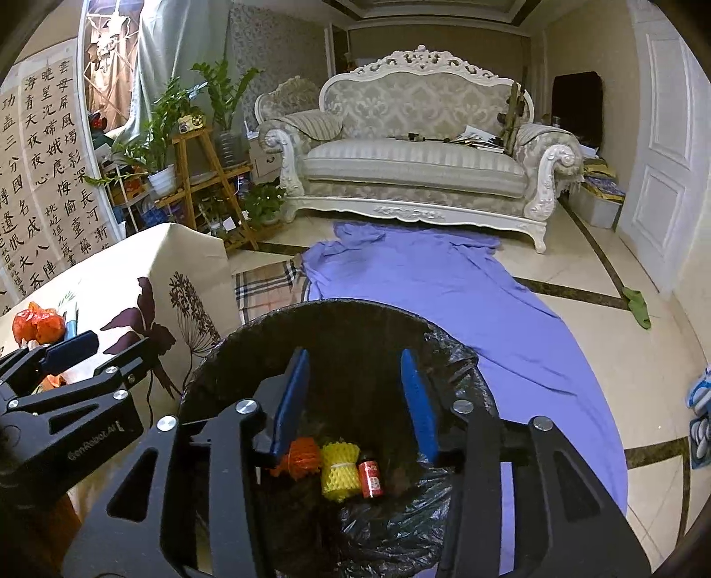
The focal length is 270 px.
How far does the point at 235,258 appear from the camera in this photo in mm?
1490

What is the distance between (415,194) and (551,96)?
11.604 ft

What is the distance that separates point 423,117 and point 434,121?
8.3 cm

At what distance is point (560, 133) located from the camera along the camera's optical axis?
3.171 feet

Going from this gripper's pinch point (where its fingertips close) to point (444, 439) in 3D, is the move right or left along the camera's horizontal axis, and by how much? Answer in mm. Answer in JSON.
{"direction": "right", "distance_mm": 24}

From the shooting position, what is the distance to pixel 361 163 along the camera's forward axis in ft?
4.506

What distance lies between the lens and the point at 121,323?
185 mm

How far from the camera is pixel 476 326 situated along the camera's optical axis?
0.956 metres

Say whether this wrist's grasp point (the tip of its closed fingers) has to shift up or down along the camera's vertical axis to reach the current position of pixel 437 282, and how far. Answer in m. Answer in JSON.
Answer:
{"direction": "up", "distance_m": 0.059}

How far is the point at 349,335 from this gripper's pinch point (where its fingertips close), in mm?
169

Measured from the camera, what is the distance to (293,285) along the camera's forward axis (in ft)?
4.055

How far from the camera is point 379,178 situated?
1.391 metres

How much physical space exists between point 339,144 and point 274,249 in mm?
722

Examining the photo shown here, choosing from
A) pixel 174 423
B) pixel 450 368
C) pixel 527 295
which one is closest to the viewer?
pixel 174 423

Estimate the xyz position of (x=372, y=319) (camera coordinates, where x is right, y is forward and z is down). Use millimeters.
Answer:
(17, 285, 34)

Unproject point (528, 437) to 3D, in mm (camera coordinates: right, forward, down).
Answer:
(52, 61, 45)

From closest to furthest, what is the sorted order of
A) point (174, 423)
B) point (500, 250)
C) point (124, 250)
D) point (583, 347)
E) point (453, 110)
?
1. point (174, 423)
2. point (124, 250)
3. point (583, 347)
4. point (500, 250)
5. point (453, 110)

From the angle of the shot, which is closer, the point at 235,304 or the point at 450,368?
the point at 450,368

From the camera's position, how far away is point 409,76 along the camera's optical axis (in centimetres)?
157.9

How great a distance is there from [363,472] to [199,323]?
31.2cm

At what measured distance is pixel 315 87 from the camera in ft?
10.804

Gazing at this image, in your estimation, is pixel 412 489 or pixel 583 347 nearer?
pixel 412 489

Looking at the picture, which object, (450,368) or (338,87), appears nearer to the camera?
(450,368)

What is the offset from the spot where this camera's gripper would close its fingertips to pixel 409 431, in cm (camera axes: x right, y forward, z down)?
(4.9, 10.0, 9.9)

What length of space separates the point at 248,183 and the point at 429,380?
2471mm

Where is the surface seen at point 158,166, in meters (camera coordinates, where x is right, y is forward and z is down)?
(-1.032, 1.048, -0.631)

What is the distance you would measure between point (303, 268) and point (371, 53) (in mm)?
5039
